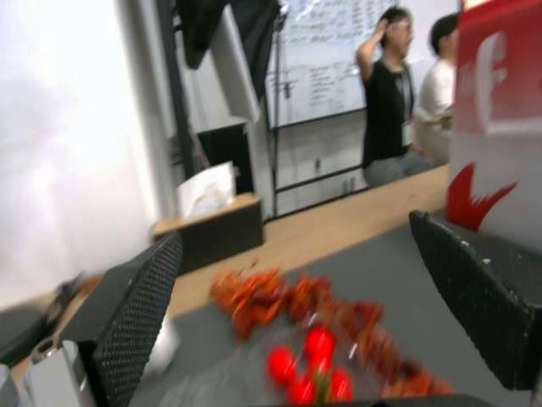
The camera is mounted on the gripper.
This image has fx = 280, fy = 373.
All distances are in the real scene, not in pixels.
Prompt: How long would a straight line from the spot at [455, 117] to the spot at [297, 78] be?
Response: 2.186 m.

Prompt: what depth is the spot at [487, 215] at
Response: 0.484 m.

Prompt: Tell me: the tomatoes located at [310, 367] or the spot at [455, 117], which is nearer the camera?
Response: The tomatoes located at [310, 367].

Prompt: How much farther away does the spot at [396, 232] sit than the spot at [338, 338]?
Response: 0.247 m.

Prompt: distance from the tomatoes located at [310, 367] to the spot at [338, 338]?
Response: 0.045 m.

